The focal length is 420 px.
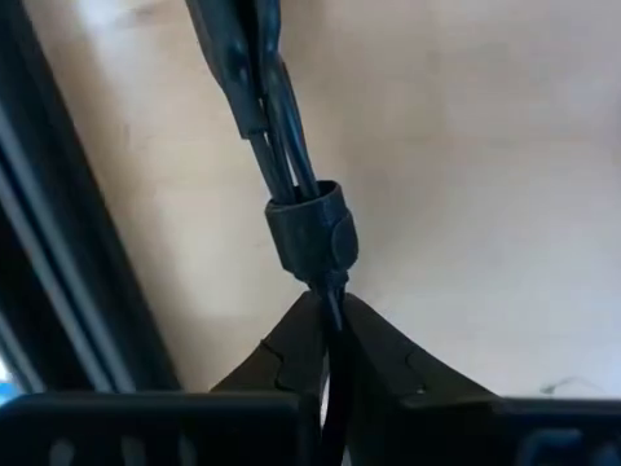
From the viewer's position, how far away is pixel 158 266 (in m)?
0.15

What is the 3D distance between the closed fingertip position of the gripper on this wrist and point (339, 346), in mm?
22

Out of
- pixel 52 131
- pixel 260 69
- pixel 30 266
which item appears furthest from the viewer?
pixel 30 266

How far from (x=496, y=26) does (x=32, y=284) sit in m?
0.17

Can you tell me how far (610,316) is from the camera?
10.7cm

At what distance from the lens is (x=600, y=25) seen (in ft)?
0.27

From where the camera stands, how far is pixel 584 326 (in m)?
0.11

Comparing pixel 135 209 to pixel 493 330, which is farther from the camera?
pixel 135 209

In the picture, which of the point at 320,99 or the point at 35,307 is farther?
the point at 35,307

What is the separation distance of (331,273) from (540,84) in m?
0.06

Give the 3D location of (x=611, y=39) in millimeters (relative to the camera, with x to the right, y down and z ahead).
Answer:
(57, -37, 84)

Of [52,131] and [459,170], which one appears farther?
[52,131]

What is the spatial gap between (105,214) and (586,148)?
14.3 centimetres

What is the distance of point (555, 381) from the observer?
0.392 feet

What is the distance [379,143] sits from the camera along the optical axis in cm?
10.6

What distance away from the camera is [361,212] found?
0.12 m

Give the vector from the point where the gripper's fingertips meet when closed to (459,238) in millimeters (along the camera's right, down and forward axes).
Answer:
(35, -19, 1)

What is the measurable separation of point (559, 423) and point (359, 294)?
92mm

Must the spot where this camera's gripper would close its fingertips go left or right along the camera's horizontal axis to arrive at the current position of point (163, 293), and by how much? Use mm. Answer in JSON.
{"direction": "left", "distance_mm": 59}

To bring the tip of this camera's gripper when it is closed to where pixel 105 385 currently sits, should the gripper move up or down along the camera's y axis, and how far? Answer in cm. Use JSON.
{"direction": "down", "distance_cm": 4.2}

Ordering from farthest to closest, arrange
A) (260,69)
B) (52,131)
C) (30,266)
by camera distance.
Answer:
(30,266), (52,131), (260,69)

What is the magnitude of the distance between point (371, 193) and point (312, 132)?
0.88 inches

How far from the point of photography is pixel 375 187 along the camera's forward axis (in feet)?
0.36

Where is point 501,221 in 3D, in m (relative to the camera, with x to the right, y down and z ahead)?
(0.046, -0.003, 0.105)

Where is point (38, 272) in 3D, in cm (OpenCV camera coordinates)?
(-10.1, 1.5, 14.8)

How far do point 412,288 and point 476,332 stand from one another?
22 mm

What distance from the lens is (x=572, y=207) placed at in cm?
9.9
